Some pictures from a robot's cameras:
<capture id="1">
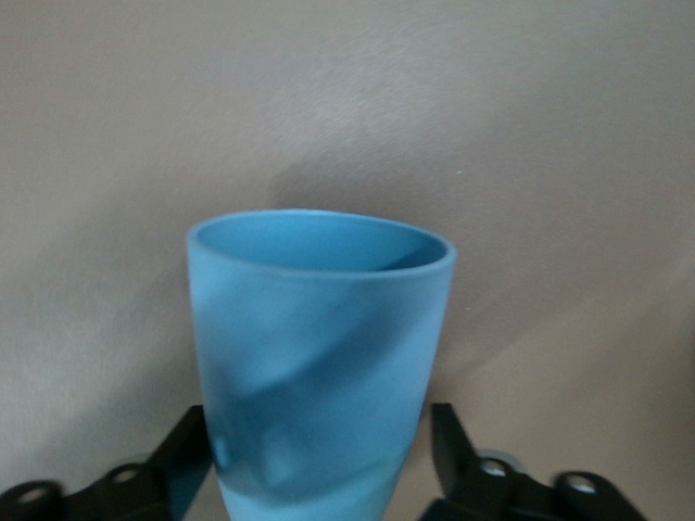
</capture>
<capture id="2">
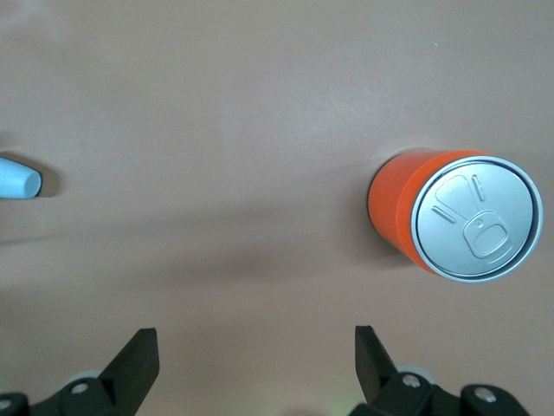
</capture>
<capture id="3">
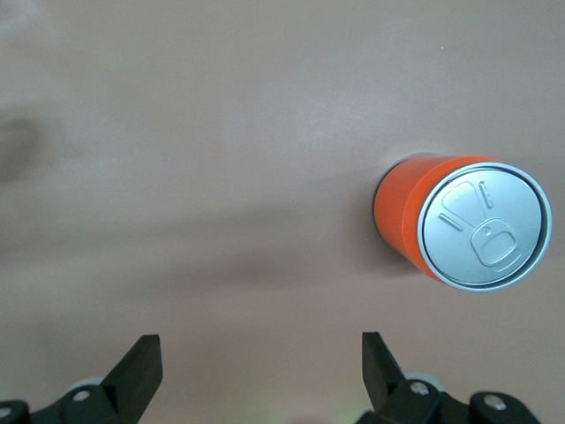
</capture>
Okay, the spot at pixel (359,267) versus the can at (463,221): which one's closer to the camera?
The can at (463,221)

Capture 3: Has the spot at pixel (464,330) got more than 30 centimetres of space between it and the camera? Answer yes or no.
Yes

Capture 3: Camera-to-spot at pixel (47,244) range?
~65.9 centimetres

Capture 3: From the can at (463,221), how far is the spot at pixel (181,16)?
~55.6 centimetres

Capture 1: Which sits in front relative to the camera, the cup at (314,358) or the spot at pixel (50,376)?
The cup at (314,358)

